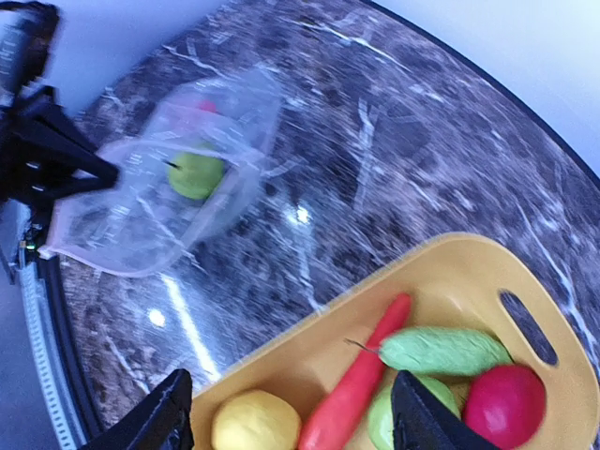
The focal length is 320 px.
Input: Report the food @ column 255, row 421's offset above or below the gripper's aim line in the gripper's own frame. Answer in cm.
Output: Down 15.7 centimeters
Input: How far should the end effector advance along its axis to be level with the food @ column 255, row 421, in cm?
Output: 7.6 centimeters
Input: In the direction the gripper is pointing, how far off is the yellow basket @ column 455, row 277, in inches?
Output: 6.2 inches
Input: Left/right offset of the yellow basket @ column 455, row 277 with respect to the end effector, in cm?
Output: Right 14.9 centimeters
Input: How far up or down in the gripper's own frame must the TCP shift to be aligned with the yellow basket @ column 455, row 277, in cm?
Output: Down 7.0 centimeters
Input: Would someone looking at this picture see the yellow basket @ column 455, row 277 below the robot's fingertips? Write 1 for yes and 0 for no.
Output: 0
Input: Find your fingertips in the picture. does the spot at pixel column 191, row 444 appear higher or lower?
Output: Lower
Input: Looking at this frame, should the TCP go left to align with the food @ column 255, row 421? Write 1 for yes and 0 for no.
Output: 1
